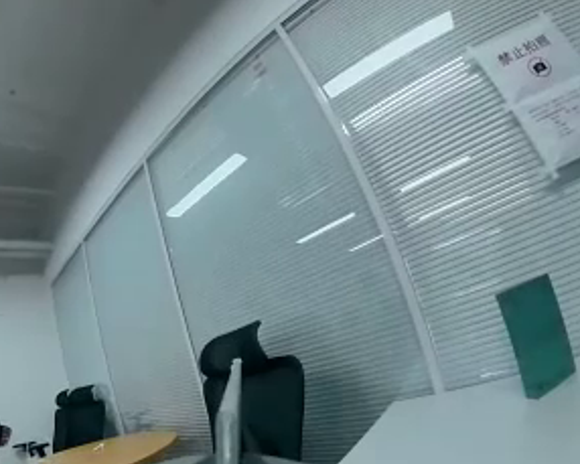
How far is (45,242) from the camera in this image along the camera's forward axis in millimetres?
2779

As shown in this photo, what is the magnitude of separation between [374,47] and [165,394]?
2.005m

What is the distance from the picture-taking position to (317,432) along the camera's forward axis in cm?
104.0

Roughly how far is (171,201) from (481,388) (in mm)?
1656

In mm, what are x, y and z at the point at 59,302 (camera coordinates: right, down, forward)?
(-2386, 636, 2595)

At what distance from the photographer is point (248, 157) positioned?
4.627 ft

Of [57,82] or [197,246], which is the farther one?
[57,82]

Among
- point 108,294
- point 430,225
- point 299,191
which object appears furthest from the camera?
point 108,294

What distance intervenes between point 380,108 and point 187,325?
1.323m

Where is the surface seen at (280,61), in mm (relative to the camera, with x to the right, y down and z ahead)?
(-25, -779, 1384)

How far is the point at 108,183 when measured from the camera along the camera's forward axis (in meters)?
2.097

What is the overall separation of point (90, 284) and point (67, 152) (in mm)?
1480

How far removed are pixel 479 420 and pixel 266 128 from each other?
1298mm

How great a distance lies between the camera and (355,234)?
3.612 ft

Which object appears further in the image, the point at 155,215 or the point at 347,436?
the point at 155,215

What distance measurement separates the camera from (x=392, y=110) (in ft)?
3.546

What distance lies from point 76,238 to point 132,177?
1026 mm

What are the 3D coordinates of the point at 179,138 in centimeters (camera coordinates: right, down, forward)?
(-61.3, -55.3, 171.1)

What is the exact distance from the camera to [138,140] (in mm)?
1910

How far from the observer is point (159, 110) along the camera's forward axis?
72.03 inches

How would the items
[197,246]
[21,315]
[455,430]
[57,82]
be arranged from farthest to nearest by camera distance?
[21,315]
[57,82]
[197,246]
[455,430]

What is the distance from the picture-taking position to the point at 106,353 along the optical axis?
196.1 centimetres

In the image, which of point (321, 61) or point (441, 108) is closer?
point (441, 108)
